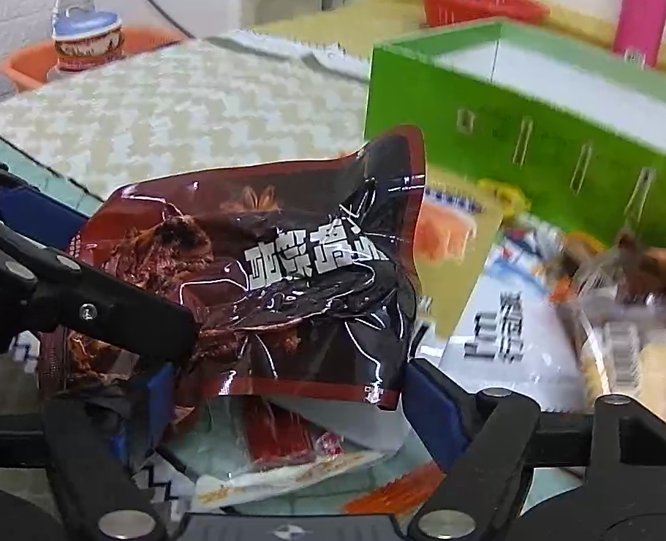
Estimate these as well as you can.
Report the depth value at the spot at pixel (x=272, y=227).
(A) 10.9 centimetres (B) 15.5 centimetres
(B) 15.5 centimetres
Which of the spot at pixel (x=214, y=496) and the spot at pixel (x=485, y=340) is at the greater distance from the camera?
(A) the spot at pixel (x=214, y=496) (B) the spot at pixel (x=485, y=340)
(B) the spot at pixel (x=485, y=340)
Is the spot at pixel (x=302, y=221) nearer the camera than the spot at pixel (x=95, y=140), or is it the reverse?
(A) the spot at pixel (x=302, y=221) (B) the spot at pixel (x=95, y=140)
(A) the spot at pixel (x=302, y=221)
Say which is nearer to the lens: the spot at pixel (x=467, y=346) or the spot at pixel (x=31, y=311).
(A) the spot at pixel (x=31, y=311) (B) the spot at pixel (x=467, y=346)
(A) the spot at pixel (x=31, y=311)
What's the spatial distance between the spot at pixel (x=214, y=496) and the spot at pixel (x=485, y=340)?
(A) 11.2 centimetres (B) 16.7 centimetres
(A) 11.2 centimetres
